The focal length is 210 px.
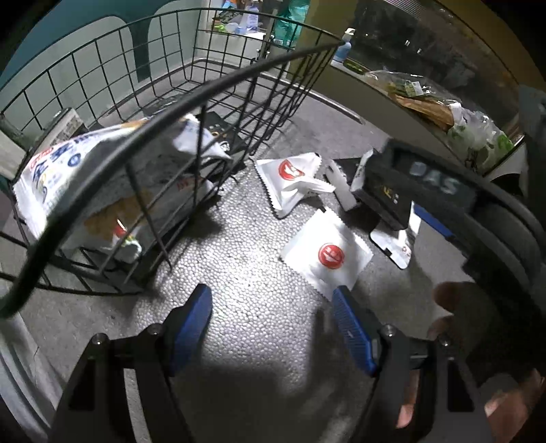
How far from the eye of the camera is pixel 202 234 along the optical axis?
0.15m

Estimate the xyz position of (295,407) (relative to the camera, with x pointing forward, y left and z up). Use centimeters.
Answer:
(10.9, -1.7, -12.4)

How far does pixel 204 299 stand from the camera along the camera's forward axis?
0.11 metres

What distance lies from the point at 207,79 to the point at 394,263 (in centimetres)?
33.4

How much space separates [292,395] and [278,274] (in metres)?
0.09

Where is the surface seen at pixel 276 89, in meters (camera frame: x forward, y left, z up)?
(0.250, -0.009, 0.204)

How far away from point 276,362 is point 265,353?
0.034ft

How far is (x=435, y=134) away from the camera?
554mm

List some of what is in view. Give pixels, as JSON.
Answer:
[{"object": "blue-and-white snack bag", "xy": [68, 170]}, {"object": "black wire basket", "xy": [143, 112]}]

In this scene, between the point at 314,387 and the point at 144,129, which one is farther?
the point at 314,387

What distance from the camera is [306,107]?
0.798 ft

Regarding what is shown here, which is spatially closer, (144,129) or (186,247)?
(144,129)

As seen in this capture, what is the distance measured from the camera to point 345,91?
2.040 feet

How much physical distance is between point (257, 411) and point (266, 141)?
0.765 ft

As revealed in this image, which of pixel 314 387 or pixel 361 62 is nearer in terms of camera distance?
pixel 314 387

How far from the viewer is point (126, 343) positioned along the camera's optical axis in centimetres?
6.5

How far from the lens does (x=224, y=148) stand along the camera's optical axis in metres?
0.15

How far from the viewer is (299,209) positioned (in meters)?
0.17
